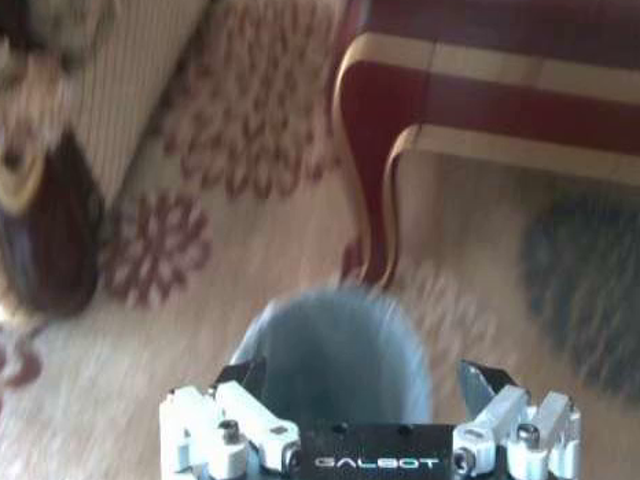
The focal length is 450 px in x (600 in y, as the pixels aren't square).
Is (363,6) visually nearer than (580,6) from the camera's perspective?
No

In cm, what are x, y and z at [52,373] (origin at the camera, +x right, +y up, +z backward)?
(-45.7, -17.1, -78.6)

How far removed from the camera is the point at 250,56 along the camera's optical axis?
1.247 metres

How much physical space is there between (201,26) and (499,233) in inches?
36.61

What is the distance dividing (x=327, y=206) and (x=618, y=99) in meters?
0.574

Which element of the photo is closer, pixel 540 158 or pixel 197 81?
pixel 540 158

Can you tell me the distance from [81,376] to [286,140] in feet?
1.866

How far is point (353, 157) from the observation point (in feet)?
2.262

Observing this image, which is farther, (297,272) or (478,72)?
(297,272)

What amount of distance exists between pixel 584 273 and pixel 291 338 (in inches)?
24.78

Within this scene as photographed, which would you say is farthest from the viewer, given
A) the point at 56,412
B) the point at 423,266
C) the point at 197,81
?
the point at 197,81

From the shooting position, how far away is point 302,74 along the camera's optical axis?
3.974 ft

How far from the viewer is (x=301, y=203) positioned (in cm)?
97.6

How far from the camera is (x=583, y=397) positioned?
0.748 m

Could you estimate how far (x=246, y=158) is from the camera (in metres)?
1.046

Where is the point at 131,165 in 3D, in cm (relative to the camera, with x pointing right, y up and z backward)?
(-43.4, 13.1, -104.5)

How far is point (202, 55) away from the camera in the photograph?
1248mm

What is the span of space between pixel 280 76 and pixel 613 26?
879mm

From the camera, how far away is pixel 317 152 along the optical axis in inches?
41.57

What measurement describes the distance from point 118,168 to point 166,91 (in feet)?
0.961

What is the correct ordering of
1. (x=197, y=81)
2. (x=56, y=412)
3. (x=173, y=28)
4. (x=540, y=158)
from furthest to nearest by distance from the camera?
(x=197, y=81) → (x=173, y=28) → (x=56, y=412) → (x=540, y=158)

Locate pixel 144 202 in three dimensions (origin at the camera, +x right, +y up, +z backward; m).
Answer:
(-0.384, 0.064, -0.998)

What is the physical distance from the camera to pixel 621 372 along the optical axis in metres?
0.770
